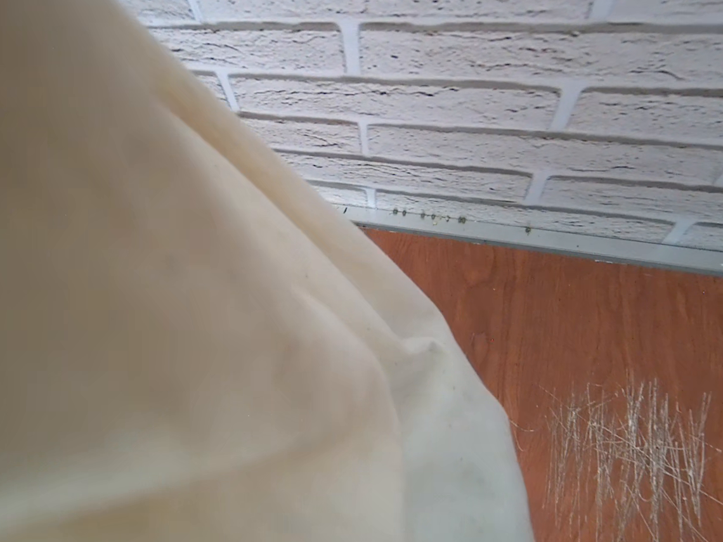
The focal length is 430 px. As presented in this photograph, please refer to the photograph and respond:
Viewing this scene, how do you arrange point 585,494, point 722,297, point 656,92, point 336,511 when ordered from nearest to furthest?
point 336,511 < point 656,92 < point 585,494 < point 722,297

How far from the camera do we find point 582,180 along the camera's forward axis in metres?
0.427

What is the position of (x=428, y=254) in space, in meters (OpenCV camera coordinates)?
(0.071, -0.017, 0.480)

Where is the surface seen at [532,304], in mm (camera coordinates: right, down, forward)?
(171, 32, 447)

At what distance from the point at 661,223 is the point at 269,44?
41.5cm

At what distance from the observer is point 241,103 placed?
1.433 ft

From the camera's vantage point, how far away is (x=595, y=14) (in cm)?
30.3

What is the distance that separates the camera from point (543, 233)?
1.603 feet

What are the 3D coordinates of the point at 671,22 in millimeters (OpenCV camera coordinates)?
(202, -152, 299)

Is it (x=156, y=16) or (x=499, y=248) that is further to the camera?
(x=499, y=248)

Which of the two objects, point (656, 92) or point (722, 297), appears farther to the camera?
point (722, 297)

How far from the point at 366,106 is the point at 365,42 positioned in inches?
2.37

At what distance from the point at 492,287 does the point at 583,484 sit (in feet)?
0.598

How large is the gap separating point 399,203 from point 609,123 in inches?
8.53

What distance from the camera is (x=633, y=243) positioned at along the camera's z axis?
0.475 metres

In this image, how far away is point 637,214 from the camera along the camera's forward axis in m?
0.448

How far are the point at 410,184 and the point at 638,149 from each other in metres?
0.208

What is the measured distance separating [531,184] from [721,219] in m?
0.173

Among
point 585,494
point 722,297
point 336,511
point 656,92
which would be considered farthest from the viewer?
point 722,297

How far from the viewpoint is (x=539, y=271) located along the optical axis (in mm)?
462

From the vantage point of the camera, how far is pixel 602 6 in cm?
29.8

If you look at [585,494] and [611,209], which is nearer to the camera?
[585,494]

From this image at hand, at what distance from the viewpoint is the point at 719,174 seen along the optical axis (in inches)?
15.32
